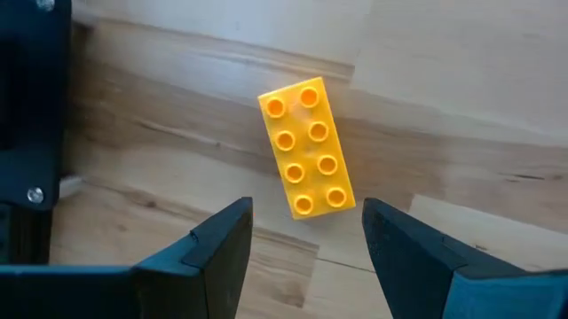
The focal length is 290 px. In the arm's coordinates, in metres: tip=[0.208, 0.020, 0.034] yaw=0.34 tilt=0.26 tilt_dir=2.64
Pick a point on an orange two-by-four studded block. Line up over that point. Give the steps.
Orange two-by-four studded block: at (295, 106)
Where the gripper would land: (318, 192)
Error right in the image ~ -0.011 m
Error up in the image ~ 0.040 m
Image right, in the arm's axes = (cos(yaw), sin(yaw)) = (cos(0.34), sin(0.34)) = (0.943, 0.333)
Image up, in the arm's axes = (-sin(yaw), cos(yaw)) = (-0.333, 0.943)
Move = error right * image right + error up * image up = -0.011 * (0.943, 0.333) + 0.040 * (-0.333, 0.943) = (-0.024, 0.034) m
Target = tip + move = (0.208, 0.020) + (-0.024, 0.034) = (0.184, 0.054) m
Distance to move = sqrt((-0.024)**2 + 0.034**2) = 0.042 m
Lined up before the move (within 0.02 m)? 0.042 >= 0.02, so no
